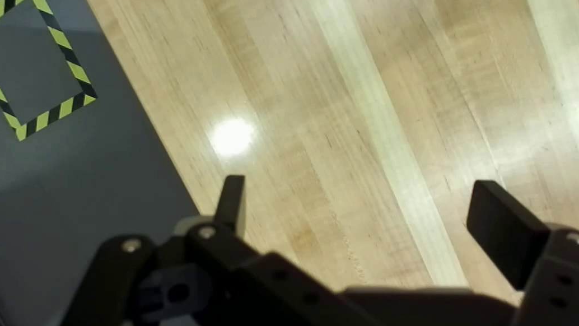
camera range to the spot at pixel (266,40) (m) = 0.329
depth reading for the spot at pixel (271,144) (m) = 0.358
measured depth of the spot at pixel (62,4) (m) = 1.473
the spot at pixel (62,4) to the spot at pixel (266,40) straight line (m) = 1.483
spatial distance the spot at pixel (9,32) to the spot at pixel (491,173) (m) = 1.857
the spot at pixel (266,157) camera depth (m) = 0.363
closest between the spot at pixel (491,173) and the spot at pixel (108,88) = spot at pixel (491,173)
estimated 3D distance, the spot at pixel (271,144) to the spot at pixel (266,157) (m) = 0.013
